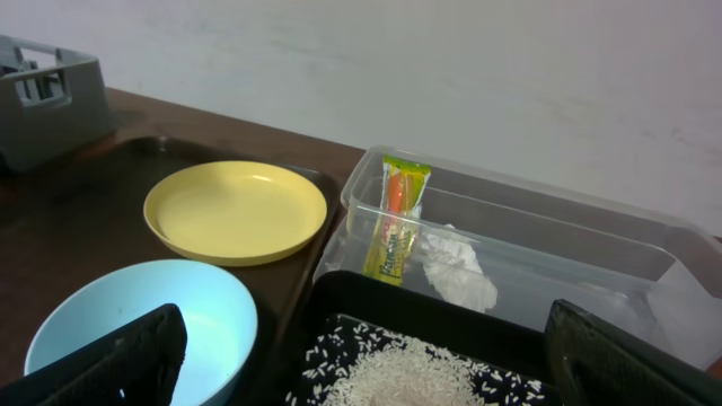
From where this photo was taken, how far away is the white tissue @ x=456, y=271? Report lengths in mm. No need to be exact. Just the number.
327
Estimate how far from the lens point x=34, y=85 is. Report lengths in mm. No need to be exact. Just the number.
413
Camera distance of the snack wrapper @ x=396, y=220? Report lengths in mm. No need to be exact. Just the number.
307
